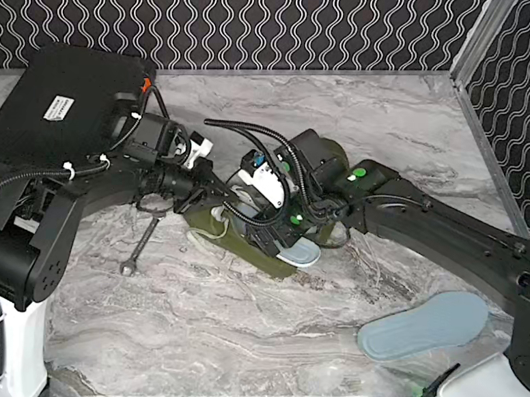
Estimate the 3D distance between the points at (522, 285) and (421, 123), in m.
0.747
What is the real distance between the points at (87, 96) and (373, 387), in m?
0.754
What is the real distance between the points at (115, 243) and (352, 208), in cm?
49.9
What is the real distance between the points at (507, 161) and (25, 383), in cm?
102.7
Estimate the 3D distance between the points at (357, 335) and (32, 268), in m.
0.576
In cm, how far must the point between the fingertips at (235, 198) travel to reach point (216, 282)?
15.2
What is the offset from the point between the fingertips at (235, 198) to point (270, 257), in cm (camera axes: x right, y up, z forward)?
4.0, -6.8, -14.8
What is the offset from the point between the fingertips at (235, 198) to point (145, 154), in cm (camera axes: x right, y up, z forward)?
-15.2, 8.6, -10.8
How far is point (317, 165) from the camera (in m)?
0.672
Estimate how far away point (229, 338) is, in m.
0.850
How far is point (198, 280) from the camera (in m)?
0.912
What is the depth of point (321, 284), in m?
0.906
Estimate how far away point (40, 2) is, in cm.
112.9
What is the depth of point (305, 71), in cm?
127.3
